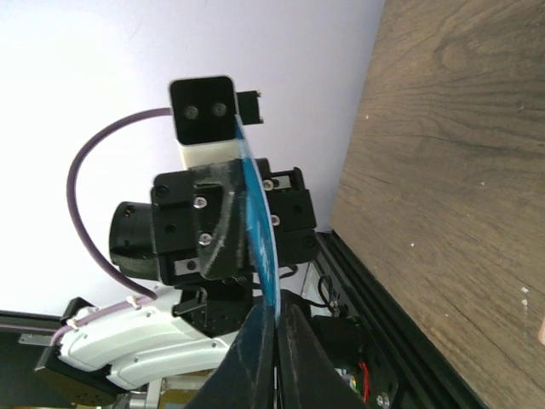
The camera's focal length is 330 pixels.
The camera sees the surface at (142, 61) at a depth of 22.8in.
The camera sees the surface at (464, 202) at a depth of 11.7in.
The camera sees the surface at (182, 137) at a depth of 8.3in.
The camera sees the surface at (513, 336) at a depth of 9.0in.
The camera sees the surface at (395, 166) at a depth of 16.9in.
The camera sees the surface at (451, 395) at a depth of 10.8in.
